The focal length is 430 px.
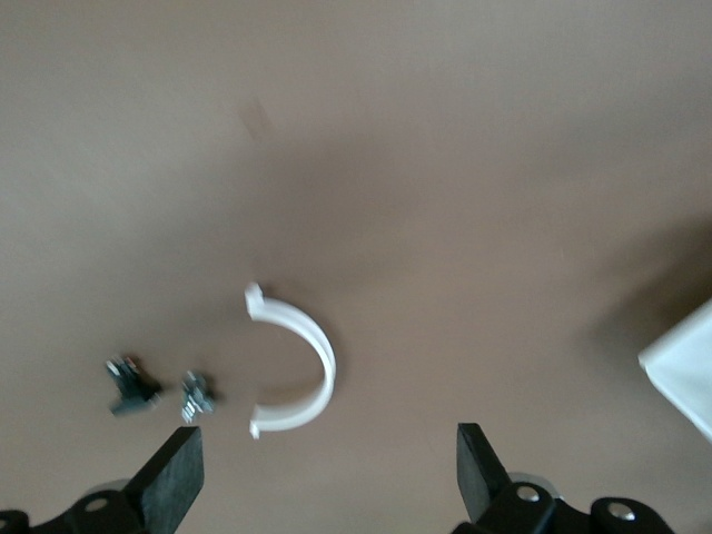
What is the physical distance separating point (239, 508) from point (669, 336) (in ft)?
1.91

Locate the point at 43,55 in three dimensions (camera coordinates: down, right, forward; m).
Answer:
(-0.185, -0.269, 0.365)

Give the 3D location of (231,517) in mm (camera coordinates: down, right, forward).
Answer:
(353, -183, 613)

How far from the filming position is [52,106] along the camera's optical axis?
0.38 m

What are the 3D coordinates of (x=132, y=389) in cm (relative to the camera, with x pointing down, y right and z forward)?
(13.8, -26.5, 50.0)

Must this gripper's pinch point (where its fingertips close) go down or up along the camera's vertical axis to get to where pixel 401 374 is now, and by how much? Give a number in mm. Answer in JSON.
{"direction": "down", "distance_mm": 54}

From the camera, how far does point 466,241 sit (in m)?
0.42

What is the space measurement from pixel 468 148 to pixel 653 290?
0.789ft

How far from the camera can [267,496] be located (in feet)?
1.93

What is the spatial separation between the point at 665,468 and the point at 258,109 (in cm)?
62.4

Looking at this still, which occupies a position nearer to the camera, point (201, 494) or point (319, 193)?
point (319, 193)

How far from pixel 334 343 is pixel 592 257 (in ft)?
0.91

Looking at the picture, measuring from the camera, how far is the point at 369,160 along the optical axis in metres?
0.39

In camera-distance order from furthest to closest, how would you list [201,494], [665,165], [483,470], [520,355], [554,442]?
[201,494] → [554,442] → [520,355] → [665,165] → [483,470]

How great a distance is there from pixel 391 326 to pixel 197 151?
0.844ft

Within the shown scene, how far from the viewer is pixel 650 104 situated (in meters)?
0.36

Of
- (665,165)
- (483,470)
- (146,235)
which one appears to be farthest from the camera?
(146,235)

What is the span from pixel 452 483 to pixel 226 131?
0.50 metres

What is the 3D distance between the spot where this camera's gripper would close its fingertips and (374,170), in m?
0.28

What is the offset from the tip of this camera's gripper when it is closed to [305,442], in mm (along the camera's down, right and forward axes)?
(153, -58, 378)

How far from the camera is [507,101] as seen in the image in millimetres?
361

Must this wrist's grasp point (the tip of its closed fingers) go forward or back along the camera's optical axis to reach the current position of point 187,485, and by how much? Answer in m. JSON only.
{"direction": "back", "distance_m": 0.027}

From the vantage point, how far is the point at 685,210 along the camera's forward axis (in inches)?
15.43

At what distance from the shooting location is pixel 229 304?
1.514 ft

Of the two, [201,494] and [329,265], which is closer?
[329,265]

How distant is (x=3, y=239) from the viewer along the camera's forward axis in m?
0.44
